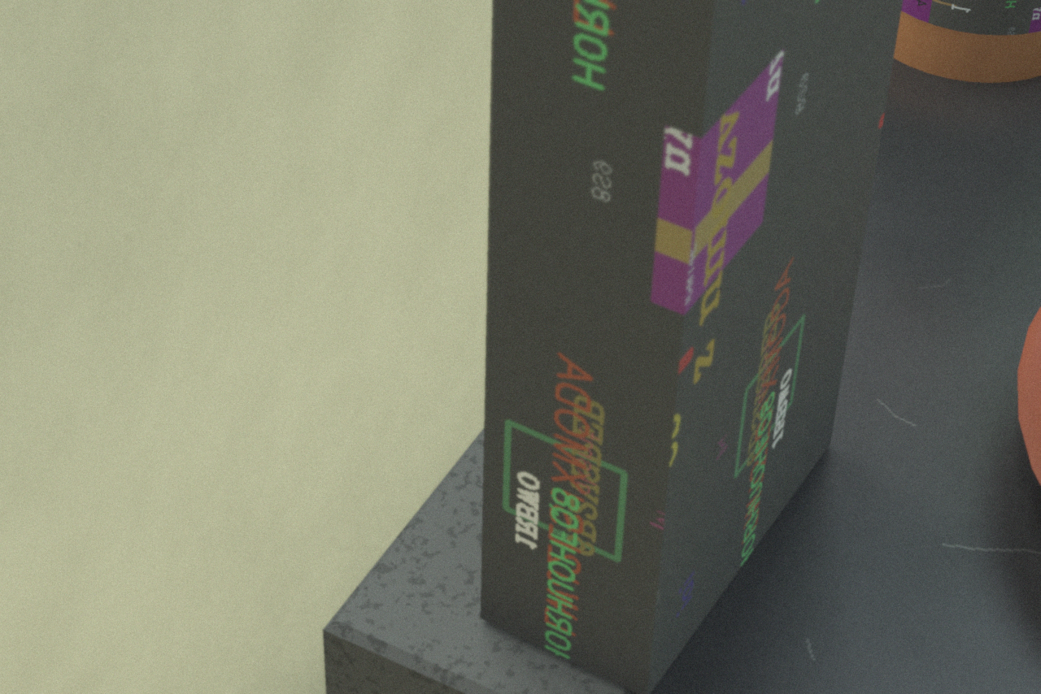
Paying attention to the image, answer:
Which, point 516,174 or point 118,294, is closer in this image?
point 516,174

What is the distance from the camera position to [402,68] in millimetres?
1040

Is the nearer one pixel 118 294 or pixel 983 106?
pixel 983 106

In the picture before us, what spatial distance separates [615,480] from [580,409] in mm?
16

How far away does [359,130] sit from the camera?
3.352 ft

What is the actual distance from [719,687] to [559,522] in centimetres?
5.1

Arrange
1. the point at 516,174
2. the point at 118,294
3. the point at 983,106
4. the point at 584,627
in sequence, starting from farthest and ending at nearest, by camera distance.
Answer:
the point at 118,294 > the point at 983,106 > the point at 584,627 > the point at 516,174

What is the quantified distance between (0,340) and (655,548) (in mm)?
455

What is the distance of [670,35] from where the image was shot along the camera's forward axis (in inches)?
13.57

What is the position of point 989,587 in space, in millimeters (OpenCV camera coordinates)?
(96, 49, 470)

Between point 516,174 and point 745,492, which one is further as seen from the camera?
point 745,492

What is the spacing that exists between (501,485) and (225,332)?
21.94 inches

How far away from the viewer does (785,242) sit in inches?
16.25

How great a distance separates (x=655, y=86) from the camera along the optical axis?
352 millimetres

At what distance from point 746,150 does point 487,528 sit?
104 millimetres

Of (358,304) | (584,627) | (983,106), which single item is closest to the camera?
(584,627)

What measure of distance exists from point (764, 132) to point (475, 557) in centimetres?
13.3

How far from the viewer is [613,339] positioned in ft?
1.281

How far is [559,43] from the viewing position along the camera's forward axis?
1.173 ft

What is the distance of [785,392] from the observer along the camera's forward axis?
451 millimetres

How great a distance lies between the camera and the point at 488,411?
0.420 meters

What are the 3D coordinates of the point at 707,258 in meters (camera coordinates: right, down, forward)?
(0.031, -0.015, 0.378)

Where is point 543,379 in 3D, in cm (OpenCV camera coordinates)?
(0.4, 0.6, 40.6)
